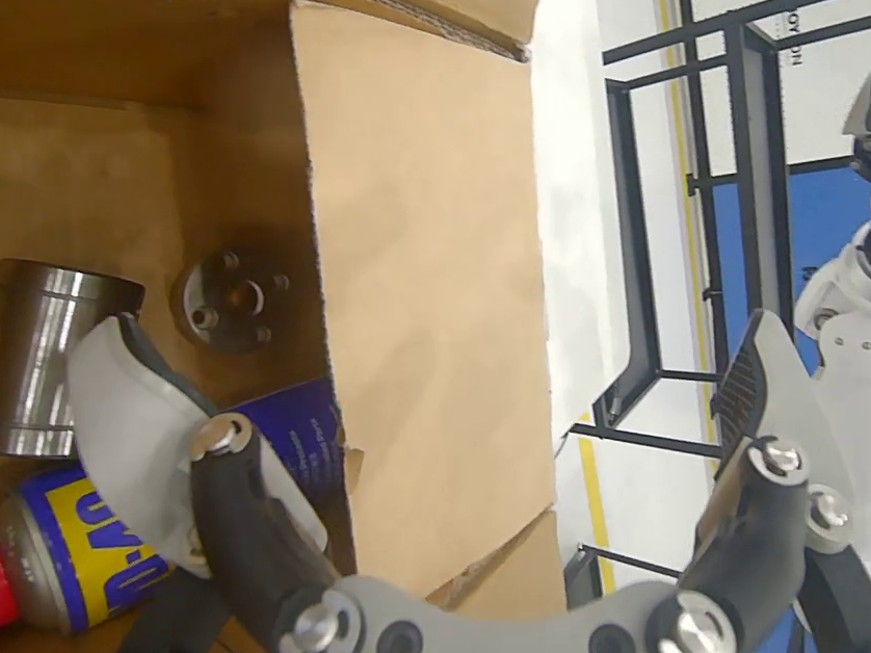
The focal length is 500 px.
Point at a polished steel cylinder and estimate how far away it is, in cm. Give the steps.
Pixel: (40, 361)
Endpoints: (25, 458), (72, 268)
Size in the image = √((72 - 25)² + (458 - 268)²) = 196 px
Physical size ≈ 7.2 cm
Distance from the camera = focal length · physical size / size in the image = 500 · 7.2 / 196 = 18.4 cm
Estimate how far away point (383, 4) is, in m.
0.168
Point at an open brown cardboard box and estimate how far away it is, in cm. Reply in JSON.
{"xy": [413, 207], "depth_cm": 18.7}
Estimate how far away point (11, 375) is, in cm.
16.9
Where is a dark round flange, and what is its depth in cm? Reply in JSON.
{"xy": [232, 301], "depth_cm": 26.2}
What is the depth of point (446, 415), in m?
0.207
